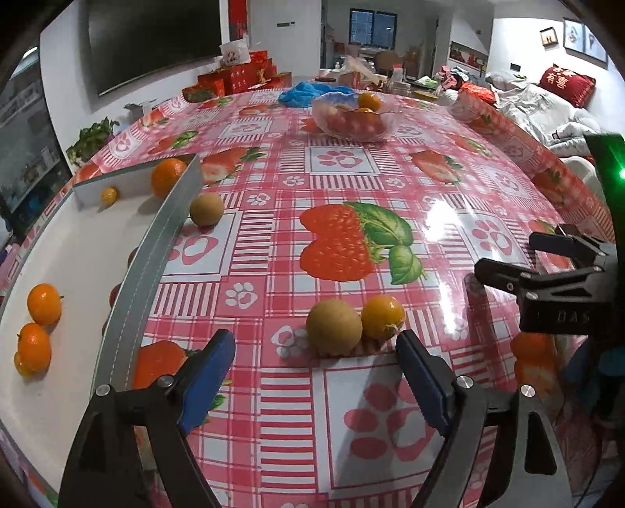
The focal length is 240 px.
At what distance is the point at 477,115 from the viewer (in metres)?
0.416

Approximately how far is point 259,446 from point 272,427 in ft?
0.039

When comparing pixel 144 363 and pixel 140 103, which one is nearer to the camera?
pixel 144 363

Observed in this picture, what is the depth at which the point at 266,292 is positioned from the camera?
0.142m

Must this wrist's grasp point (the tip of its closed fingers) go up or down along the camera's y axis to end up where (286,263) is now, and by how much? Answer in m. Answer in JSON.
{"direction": "up", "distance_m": 0.037}

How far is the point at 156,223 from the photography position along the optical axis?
0.133 metres

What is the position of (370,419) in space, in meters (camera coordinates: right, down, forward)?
(0.027, 0.073, 0.097)

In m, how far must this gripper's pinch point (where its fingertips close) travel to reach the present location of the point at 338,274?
0.039

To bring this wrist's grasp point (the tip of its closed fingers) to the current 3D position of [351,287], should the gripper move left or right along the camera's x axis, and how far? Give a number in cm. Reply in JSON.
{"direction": "right", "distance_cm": 2.2}

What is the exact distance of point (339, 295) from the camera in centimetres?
14.1

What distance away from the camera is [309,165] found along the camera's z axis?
0.774ft

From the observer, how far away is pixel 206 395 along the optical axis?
76mm

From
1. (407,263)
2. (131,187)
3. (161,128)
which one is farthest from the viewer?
(161,128)

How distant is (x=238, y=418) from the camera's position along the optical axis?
0.096 m

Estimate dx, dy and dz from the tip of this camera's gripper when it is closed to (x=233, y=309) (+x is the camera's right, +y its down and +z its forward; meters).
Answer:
(-0.047, -0.010, 0.003)

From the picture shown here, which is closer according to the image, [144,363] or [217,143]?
[144,363]

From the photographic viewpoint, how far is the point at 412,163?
25.0 centimetres

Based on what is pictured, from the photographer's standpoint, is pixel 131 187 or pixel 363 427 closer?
pixel 363 427

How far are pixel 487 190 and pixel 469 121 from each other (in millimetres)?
382

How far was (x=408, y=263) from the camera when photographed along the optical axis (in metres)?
0.156

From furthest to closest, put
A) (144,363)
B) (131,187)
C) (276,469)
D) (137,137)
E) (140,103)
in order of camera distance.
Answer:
1. (140,103)
2. (137,137)
3. (131,187)
4. (144,363)
5. (276,469)

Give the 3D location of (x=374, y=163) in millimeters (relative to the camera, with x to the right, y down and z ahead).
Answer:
(66, -116, 245)

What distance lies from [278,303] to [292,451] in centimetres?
8.2

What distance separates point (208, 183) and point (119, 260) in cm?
11.8

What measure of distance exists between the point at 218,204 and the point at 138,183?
13.0 centimetres

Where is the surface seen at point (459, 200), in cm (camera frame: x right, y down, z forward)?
(14.9, -6.9, 20.8)

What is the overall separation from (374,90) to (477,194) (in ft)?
3.447
